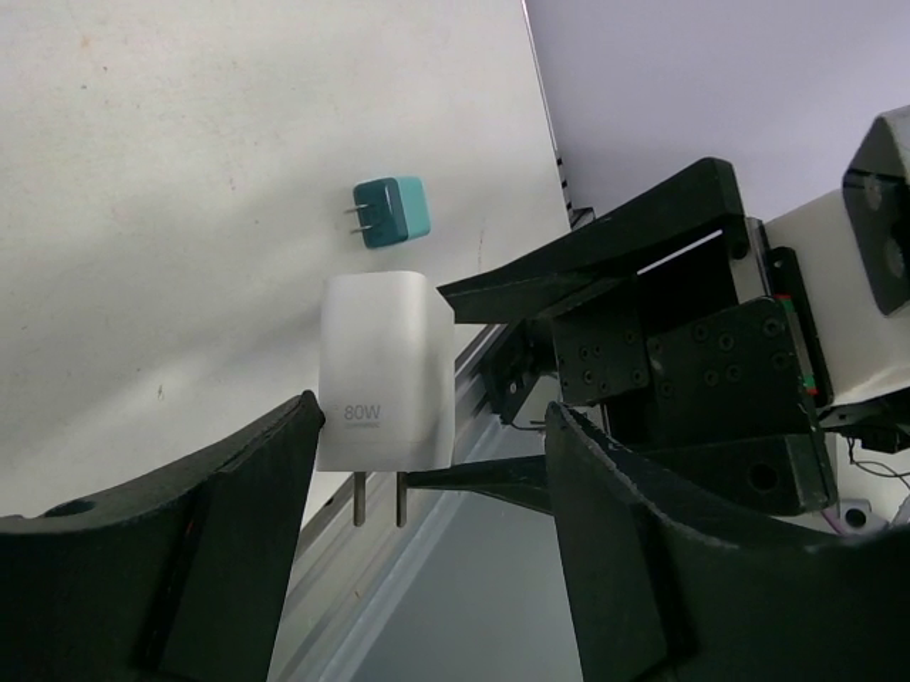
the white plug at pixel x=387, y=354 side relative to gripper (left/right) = left
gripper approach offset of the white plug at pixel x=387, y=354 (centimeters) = 1.3
